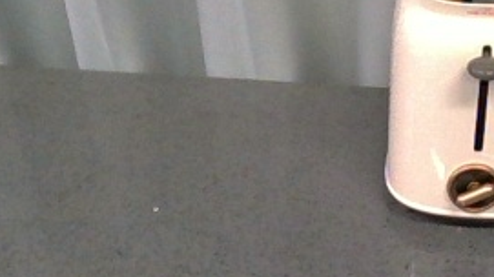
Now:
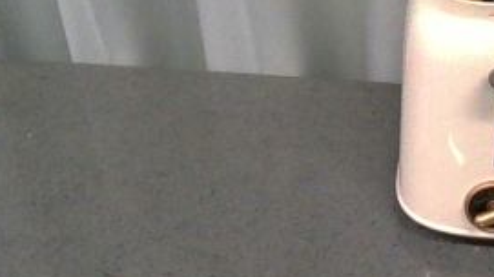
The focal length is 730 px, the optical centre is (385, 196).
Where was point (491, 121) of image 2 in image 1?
[470, 108]
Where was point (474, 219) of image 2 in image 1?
[456, 199]
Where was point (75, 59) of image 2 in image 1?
[82, 65]
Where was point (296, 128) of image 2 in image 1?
[291, 127]
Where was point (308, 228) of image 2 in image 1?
[304, 212]
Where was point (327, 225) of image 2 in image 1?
[321, 209]
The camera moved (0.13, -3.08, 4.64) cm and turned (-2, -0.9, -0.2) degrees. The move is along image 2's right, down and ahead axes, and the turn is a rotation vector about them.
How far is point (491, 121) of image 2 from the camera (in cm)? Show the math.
Same point in image 1: (470, 108)
Lens distortion: small
With the camera's turn undone = (470, 108) rotated by (2, 0.9, 0.2) degrees = (482, 82)
Shift in y = 82 - 121 = -39 px
Pixels from centre = 82 - 196 = -114 px
Depth = (focal length * move down - pixels from centre * move ahead) / shift = (730 * (-3.08) - (-114) * 4.64) / (-39) = (-2248.4 - (-528.96)) / (-39) = -1719.44 / (-39) = 44.1 cm
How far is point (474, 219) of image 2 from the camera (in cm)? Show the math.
Same point in image 1: (456, 199)
Lens distortion: small
With the camera's turn undone = (456, 199) rotated by (2, 0.9, 0.2) degrees = (468, 174)
Shift in y = 174 - 219 = -45 px
Pixels from centre = 174 - 196 = -22 px
Depth = (focal length * move down - pixels from centre * move ahead) / shift = (730 * (-3.08) - (-22) * 4.64) / (-45) = (-2248.4 - (-102.08)) / (-45) = -2146.32 / (-45) = 47.7 cm
